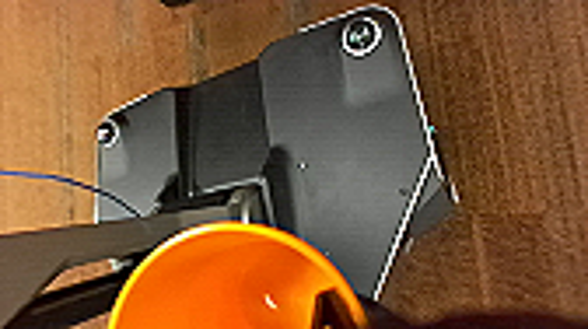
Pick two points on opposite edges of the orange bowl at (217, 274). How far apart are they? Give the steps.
True size ≈ 8.8 cm
Edges: (131, 274), (341, 274)
Apparent size = 341 - 131 = 210 px
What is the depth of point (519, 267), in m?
0.61
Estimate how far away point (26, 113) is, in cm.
124.5
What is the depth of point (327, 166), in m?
0.45
